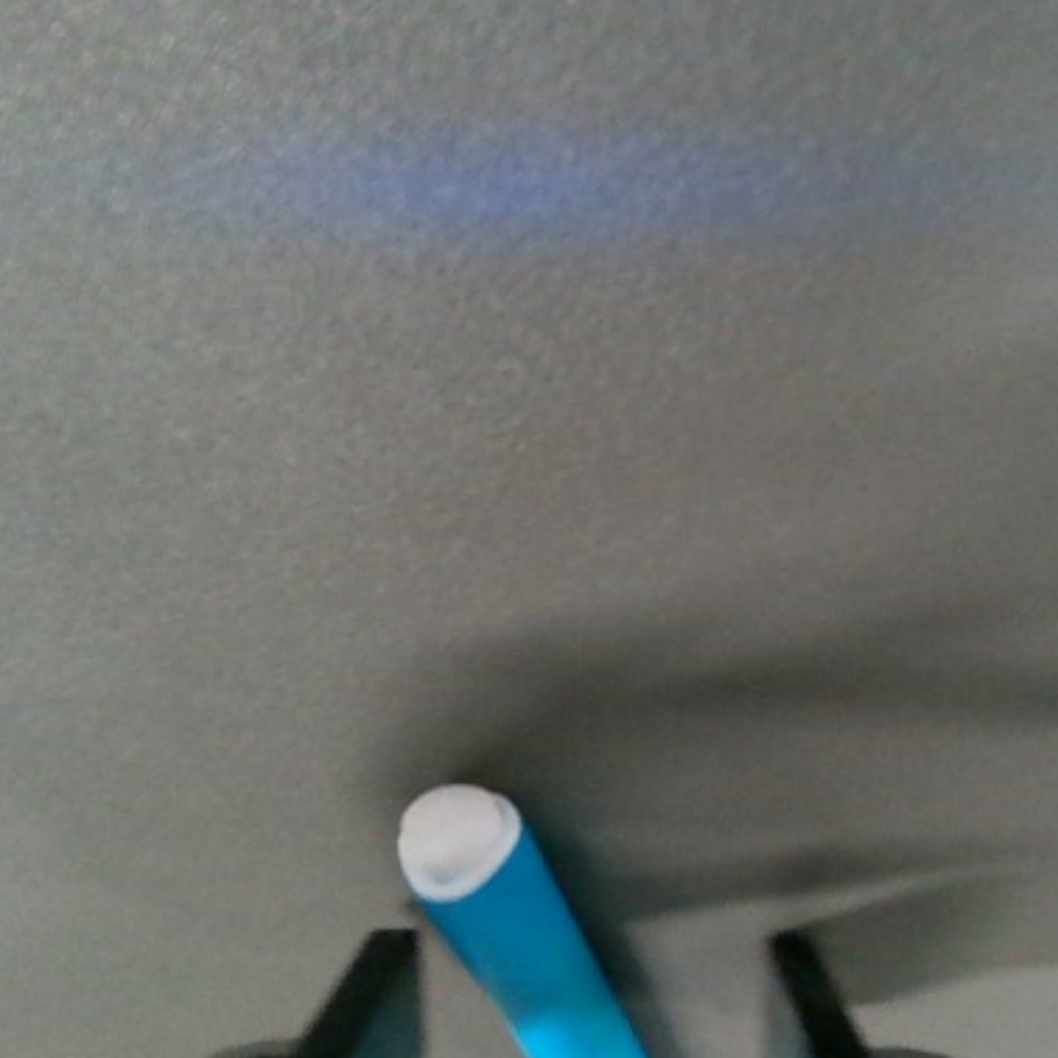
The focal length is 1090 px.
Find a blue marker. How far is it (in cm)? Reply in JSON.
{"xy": [474, 866], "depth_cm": 12.1}
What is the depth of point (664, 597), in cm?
10.5
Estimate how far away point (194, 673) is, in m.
0.120
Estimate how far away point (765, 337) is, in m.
0.085
